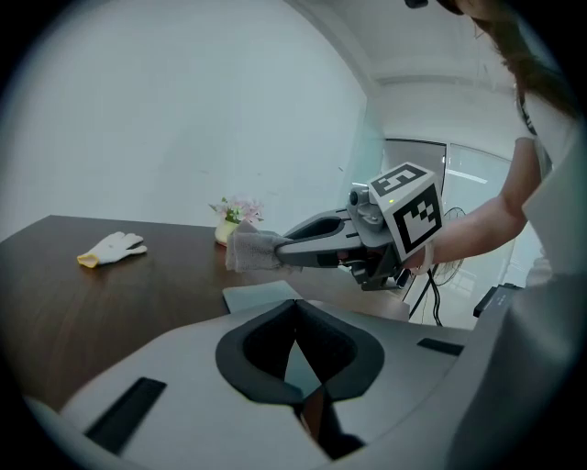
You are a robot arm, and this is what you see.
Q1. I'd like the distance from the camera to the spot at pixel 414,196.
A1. 9.6 cm

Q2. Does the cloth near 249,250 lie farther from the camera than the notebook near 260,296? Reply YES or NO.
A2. NO

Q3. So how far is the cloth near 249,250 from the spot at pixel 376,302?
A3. 41.4 cm

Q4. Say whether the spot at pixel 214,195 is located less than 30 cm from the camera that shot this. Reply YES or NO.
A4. NO

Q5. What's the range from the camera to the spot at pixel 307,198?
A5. 105.5 cm

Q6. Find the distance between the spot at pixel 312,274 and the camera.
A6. 44.9 cm

